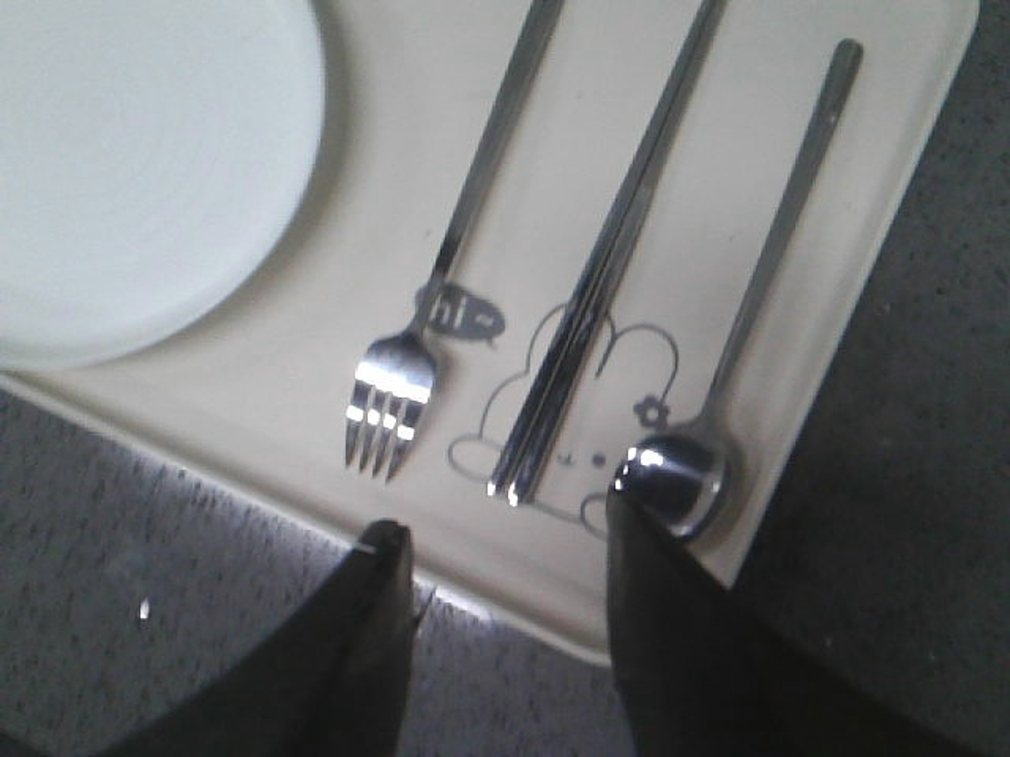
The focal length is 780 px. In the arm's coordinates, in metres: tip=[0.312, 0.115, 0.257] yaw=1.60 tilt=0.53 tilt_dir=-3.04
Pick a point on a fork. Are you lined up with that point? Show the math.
Fork: at (398, 369)
Where the gripper would land: (536, 529)
Error right in the image ≈ -0.043 m
Error up in the image ≈ 0.051 m
Image right, in the arm's axes = (cos(yaw), sin(yaw)) = (cos(1.60), sin(1.60)) = (-0.029, 1.000)
Image up, in the arm's axes = (-sin(yaw), cos(yaw)) = (-1.000, -0.029)
Move = error right × image right + error up × image up = -0.043 × (-0.029, 1.000) + 0.051 × (-1.000, -0.029) = (-0.050, -0.044) m
Target = tip + move = (0.312, 0.115) + (-0.050, -0.044) = (0.262, 0.071) m
Distance to move = √((-0.050)² + (-0.044)²) = 0.067 m
Lined up (within 0.02 m)? 0.067 ≥ 0.02, so no
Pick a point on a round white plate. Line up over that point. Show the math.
Round white plate: at (163, 119)
Where the gripper would land: (536, 529)
Error right in the image ≈ -0.124 m
Error up in the image ≈ 0.142 m
Image right, in the arm's axes = (cos(yaw), sin(yaw)) = (cos(1.60), sin(1.60)) = (-0.029, 1.000)
Image up, in the arm's axes = (-sin(yaw), cos(yaw)) = (-1.000, -0.029)
Move = error right × image right + error up × image up = -0.124 × (-0.029, 1.000) + 0.142 × (-1.000, -0.029) = (-0.138, -0.128) m
Target = tip + move = (0.312, 0.115) + (-0.138, -0.128) = (0.174, -0.013) m
Distance to move = √((-0.138)² + (-0.128)²) = 0.188 m
Lined up before the move (within 0.02 m)? 0.188 ≥ 0.02, so no
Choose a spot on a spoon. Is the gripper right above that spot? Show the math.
Spoon: at (679, 472)
Where the gripper would land: (536, 529)
Error right in the image ≈ 0.045 m
Error up in the image ≈ 0.017 m
Image right, in the arm's axes = (cos(yaw), sin(yaw)) = (cos(1.60), sin(1.60)) = (-0.029, 1.000)
Image up, in the arm's axes = (-sin(yaw), cos(yaw)) = (-1.000, -0.029)
Move = error right × image right + error up × image up = 0.045 × (-0.029, 1.000) + 0.017 × (-1.000, -0.029) = (-0.018, 0.045) m
Target = tip + move = (0.312, 0.115) + (-0.018, 0.045) = (0.294, 0.160) m
Distance to move = √((-0.018)² + 0.045²) = 0.048 m
Lined up (within 0.02 m)? 0.048 ≥ 0.02, so no
